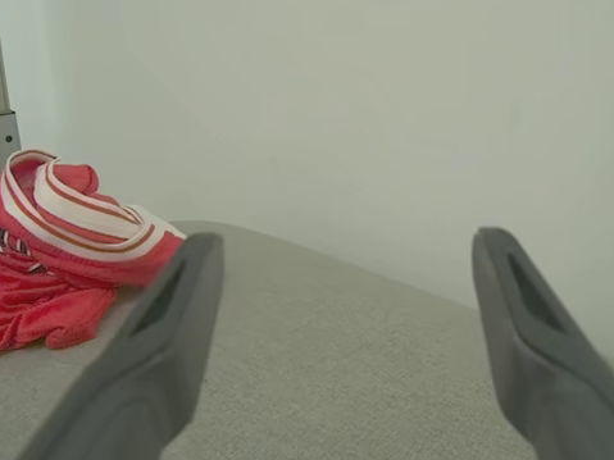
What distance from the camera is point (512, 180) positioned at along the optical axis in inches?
23.68

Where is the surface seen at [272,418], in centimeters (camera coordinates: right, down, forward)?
(-1.9, 10.5, 35.2)

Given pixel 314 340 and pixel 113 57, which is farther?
pixel 113 57

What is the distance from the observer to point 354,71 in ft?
2.312

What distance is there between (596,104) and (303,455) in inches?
15.70

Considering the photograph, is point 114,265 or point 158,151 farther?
point 158,151

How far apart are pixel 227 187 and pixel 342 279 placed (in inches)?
15.94

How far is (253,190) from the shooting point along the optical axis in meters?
0.874

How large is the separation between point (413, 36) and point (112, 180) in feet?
2.143

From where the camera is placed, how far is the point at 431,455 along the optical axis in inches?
12.56

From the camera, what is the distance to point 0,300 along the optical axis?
0.441 metres

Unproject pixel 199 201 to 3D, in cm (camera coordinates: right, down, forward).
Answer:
(-15.9, -4.2, 96.4)

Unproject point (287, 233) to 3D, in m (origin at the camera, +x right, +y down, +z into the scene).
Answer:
(-0.024, 0.006, 0.846)

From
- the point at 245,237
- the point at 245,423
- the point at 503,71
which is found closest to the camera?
the point at 245,423

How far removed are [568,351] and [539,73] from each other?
1.754ft

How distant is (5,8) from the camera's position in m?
1.109

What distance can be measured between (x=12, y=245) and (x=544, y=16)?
0.472 m

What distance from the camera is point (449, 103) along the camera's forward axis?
0.630m

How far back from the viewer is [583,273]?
57.2cm

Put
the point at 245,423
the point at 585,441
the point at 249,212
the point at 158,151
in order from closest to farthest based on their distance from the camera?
the point at 585,441, the point at 245,423, the point at 249,212, the point at 158,151

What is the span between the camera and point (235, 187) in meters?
0.896

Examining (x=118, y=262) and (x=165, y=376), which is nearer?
(x=165, y=376)

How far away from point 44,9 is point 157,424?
1.198 metres
